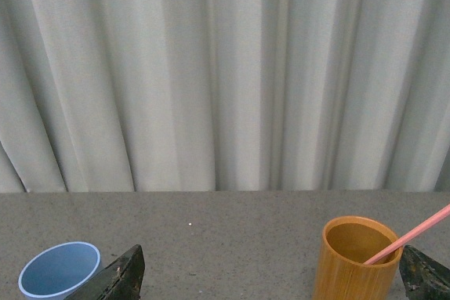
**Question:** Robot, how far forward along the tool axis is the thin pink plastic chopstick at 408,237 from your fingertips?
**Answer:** 17.1 centimetres ahead.

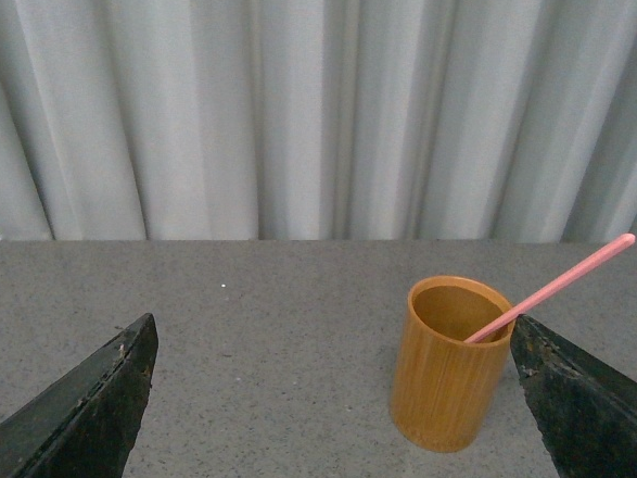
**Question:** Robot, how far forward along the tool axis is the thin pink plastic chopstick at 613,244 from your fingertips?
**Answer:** 15.6 centimetres ahead.

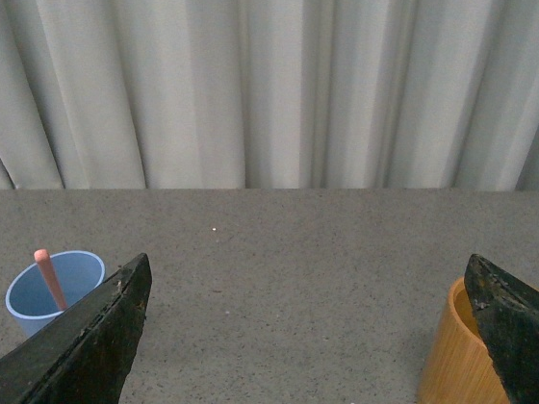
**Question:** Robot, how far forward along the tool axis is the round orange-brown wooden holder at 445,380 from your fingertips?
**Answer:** 10.0 centimetres ahead.

